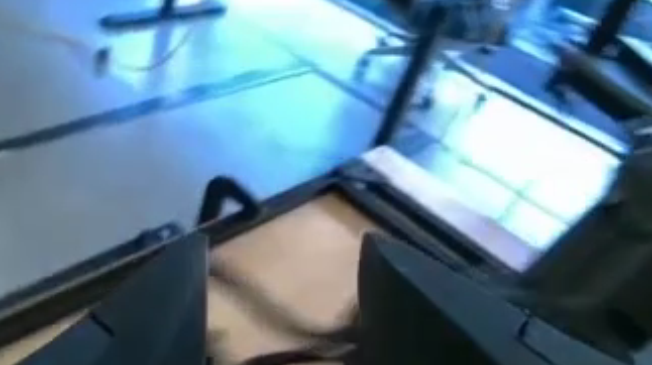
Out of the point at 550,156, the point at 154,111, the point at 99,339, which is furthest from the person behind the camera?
the point at 550,156

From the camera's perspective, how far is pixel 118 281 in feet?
2.09

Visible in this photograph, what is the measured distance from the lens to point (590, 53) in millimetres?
1262

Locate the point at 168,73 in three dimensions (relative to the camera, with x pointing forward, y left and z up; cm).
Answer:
(275.7, 68.8, 47.4)

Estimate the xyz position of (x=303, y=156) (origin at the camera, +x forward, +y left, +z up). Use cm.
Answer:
(258.5, 9.8, 10.4)

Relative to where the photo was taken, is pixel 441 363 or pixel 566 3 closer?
pixel 441 363

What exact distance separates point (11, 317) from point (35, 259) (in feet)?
4.17

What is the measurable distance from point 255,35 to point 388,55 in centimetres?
73.3

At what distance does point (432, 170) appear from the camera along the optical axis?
2.78 metres

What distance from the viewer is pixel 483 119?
128.71 inches

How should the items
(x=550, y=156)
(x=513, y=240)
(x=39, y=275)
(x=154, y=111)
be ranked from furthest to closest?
(x=550, y=156) → (x=154, y=111) → (x=39, y=275) → (x=513, y=240)

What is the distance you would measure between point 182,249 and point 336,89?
308.6 centimetres

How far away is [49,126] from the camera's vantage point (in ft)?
7.23

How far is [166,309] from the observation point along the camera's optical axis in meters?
0.08

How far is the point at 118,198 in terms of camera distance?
2.02 metres

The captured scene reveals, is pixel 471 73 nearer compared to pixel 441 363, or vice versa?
pixel 441 363

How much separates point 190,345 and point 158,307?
0.042 feet

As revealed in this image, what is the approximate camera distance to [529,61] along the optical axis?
356.8 centimetres

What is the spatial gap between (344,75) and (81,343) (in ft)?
10.69

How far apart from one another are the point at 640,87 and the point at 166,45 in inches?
87.99

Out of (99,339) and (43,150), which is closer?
(99,339)

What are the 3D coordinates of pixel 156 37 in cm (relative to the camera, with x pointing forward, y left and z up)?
(297.3, 80.1, 68.5)

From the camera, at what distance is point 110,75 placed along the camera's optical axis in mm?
2590
